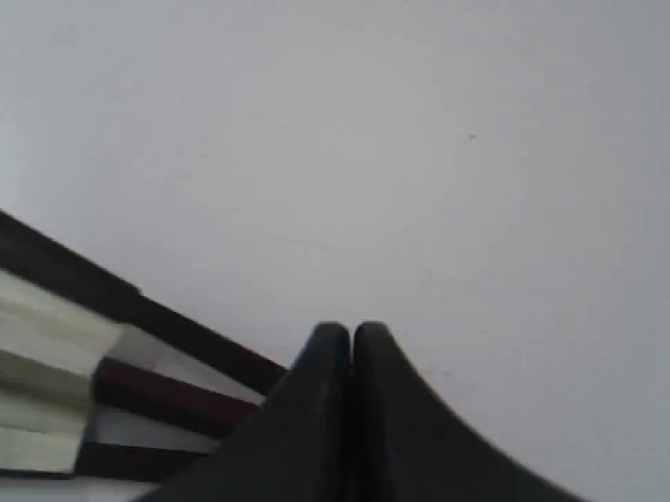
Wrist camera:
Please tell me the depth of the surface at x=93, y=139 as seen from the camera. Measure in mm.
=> 249 mm
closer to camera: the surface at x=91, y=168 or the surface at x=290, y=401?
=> the surface at x=290, y=401
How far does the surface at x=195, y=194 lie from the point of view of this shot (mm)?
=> 248 mm
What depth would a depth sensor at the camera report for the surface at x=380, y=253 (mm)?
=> 252 mm
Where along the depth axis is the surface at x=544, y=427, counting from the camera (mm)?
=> 237 mm
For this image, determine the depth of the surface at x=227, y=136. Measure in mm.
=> 260 mm
